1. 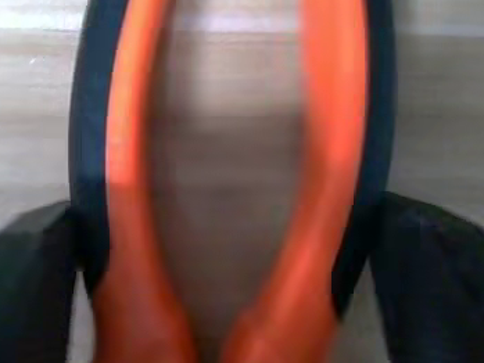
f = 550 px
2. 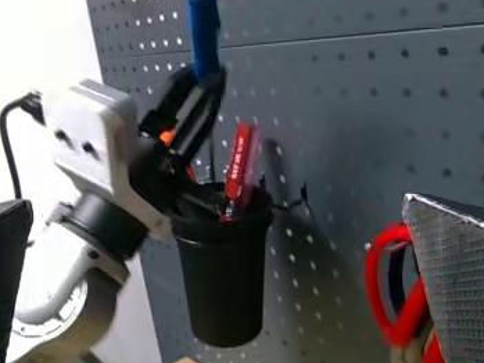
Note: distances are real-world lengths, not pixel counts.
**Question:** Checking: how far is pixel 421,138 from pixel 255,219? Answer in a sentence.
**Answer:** The vector from pixel 421,138 to pixel 255,219 has a length of 4.7 in.

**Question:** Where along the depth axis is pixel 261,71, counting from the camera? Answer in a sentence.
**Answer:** Seen from the camera, pixel 261,71 lies at a depth of 17.2 in.

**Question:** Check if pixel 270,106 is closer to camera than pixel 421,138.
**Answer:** No.

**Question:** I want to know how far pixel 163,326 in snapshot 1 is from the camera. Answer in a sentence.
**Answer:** The camera is separated from pixel 163,326 in snapshot 1 by 3.4 in.

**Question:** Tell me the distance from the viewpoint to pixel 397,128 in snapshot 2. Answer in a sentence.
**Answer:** Pixel 397,128 in snapshot 2 has a depth from the camera of 14.2 in.

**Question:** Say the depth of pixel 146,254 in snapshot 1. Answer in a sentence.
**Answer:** The range from the camera to pixel 146,254 in snapshot 1 is 3.4 in.

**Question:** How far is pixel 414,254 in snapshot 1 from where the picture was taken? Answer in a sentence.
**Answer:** The distance between the lens and pixel 414,254 in snapshot 1 is 3.3 in.

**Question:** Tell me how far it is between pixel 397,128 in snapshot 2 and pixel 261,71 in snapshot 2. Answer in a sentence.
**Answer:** Going straight from pixel 397,128 in snapshot 2 to pixel 261,71 in snapshot 2 covers 4.9 in.

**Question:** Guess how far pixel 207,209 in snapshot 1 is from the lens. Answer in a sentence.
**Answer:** Pixel 207,209 in snapshot 1 appears at a camera distance of 4.1 in.

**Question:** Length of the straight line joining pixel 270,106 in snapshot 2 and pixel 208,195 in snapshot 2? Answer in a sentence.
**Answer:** Going straight from pixel 270,106 in snapshot 2 to pixel 208,195 in snapshot 2 covers 3.9 in.

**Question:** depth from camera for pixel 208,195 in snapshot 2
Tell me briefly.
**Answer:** Pixel 208,195 in snapshot 2 is at a depth of 15.3 in.

